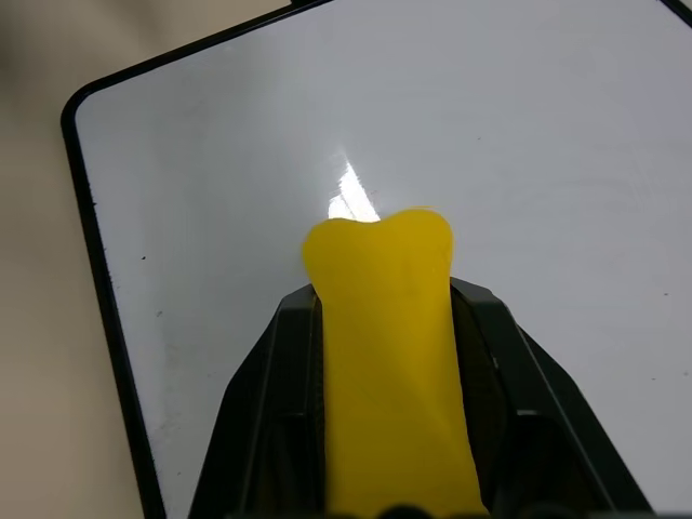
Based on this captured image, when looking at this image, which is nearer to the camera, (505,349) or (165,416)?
(505,349)

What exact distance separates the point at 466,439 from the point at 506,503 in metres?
0.011

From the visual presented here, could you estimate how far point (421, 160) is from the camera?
0.127 m

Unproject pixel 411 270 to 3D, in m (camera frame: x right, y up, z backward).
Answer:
(0.014, -0.002, -0.087)

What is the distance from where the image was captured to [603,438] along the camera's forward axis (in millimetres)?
60

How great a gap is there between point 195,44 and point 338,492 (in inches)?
5.50

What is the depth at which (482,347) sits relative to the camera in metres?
0.070

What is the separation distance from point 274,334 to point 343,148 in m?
0.073

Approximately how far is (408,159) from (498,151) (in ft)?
0.089

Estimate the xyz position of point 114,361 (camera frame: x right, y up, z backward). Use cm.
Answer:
(-5.5, -2.5, -10.3)

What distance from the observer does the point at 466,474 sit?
2.83 inches

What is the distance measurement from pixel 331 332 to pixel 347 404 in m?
0.014

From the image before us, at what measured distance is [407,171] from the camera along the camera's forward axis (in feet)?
0.414

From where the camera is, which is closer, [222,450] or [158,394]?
[222,450]

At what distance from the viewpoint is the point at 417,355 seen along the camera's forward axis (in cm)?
8.1

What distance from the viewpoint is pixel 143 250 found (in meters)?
0.115

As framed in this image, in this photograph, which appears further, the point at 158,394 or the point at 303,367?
the point at 158,394

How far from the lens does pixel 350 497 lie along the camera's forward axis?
2.81 inches

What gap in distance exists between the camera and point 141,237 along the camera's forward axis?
0.382 feet

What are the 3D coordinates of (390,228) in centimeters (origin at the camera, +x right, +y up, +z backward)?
(1.1, 0.7, -9.3)

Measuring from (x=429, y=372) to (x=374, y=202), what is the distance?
58 mm
